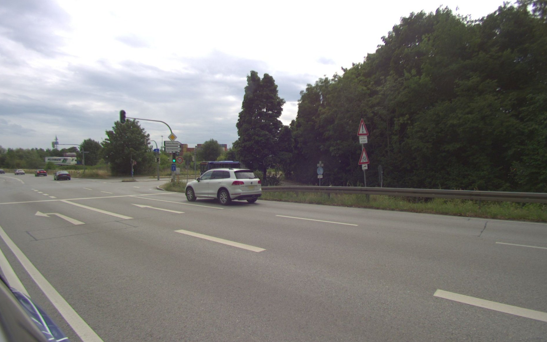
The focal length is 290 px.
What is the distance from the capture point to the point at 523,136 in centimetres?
1693

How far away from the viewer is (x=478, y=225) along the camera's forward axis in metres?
8.09

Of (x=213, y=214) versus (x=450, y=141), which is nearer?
(x=213, y=214)

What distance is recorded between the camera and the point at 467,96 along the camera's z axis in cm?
2029

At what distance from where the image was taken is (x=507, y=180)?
1894cm

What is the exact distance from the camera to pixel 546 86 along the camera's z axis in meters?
18.1

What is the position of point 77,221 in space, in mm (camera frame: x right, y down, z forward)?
(-6206, 1556, 9152)

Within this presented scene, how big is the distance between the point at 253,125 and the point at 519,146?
769 inches

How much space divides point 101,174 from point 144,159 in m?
12.9

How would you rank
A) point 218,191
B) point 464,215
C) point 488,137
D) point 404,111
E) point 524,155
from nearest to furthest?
point 464,215, point 218,191, point 524,155, point 488,137, point 404,111

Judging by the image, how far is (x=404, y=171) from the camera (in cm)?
2261

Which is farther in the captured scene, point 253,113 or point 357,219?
point 253,113

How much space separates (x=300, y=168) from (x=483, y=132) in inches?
803

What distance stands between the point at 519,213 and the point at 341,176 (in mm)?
19533

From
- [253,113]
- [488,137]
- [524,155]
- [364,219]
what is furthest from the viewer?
[253,113]

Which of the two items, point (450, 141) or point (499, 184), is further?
point (450, 141)

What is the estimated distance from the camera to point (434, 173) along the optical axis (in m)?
20.4

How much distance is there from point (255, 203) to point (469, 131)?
14024 mm

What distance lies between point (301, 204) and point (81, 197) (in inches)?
598

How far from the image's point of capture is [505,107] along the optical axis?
1777 cm

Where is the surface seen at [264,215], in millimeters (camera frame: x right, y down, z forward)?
(-310, 1512, 10271)

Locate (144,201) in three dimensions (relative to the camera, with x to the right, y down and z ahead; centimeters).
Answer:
(-713, 164, 1602)

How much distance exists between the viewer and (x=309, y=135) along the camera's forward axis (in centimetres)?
3081
